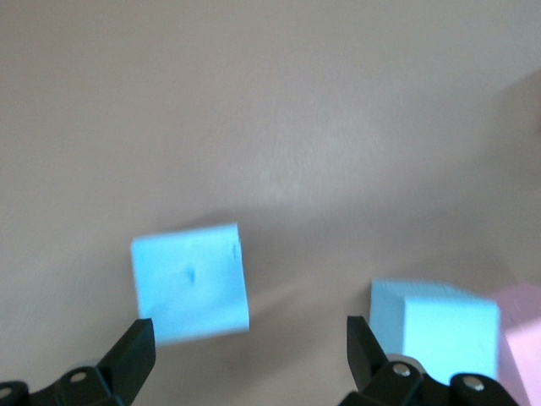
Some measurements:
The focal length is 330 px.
To make the purple block located at (519, 300)'s bounding box enclose the light blue block located at (188, 275) as well, do you extend it on the right or left side? Answer: left
In the camera image, which one lacks the other on its left side: the purple block located at (519, 300) or the light blue block located at (188, 275)? Answer: the light blue block
